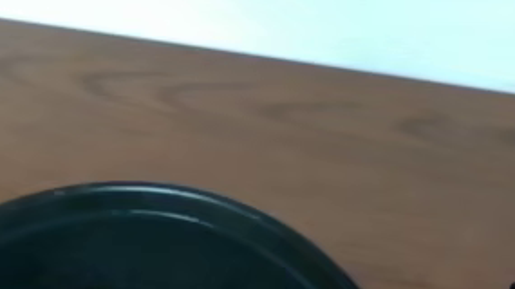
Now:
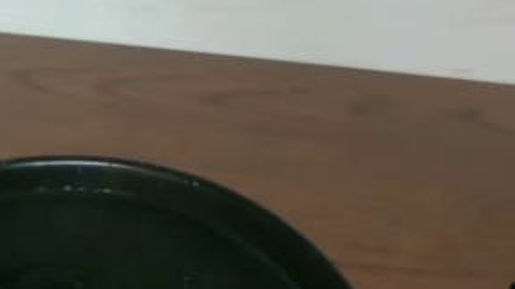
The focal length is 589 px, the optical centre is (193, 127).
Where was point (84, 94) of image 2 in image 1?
[148, 103]
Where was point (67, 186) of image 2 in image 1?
[138, 211]
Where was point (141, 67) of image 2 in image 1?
[202, 72]
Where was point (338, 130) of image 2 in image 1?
[389, 152]
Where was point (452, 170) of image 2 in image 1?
[497, 201]
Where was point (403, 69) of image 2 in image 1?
[458, 80]
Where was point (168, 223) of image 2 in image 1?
[229, 252]
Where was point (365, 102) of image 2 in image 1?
[417, 118]
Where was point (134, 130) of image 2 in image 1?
[196, 146]
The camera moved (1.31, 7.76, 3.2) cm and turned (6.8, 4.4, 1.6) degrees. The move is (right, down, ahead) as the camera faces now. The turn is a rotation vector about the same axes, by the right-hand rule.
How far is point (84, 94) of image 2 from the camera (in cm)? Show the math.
Same point in image 1: (148, 103)
Lens distortion: small
With the camera's turn undone = (148, 103) rotated by (-6.8, -4.4, -1.6) degrees = (102, 175)
Parallax in y = 175 − 94 = 81 px
Pixels from centre = 175 − 127 = 48 px
Depth = (focal length × move down − pixels from centre × move ahead) ÷ parallax = (589 × 7.76 − 48 × 3.2) ÷ 81 = (4570.64 − 153.6) ÷ 81 = 4417.04 ÷ 81 = 54.5 cm
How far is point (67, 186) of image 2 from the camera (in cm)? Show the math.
Same point in image 1: (138, 211)
Lens distortion: small
With the camera's turn undone = (138, 211) rotated by (-6.8, -4.4, -1.6) degrees = (93, 287)
Parallax in y = 287 − 186 = 101 px
Pixels from centre = 287 − 127 = 160 px
Depth = (focal length × move down − pixels from centre × move ahead) ÷ parallax = (589 × 7.76 − 160 × 3.2) ÷ 101 = (4570.64 − 512) ÷ 101 = 4058.64 ÷ 101 = 40.2 cm
